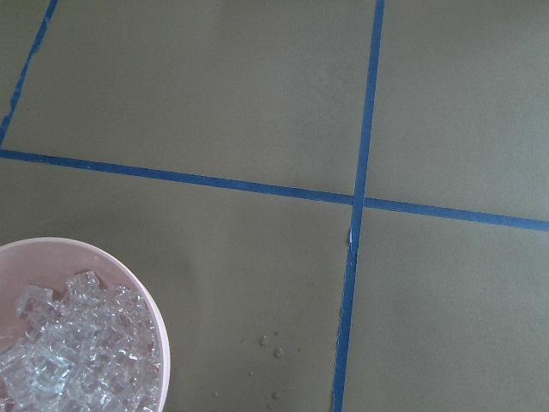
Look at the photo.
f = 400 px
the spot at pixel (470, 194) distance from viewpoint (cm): 40.1
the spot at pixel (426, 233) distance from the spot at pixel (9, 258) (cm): 37.2
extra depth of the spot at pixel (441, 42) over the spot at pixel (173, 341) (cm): 7.9
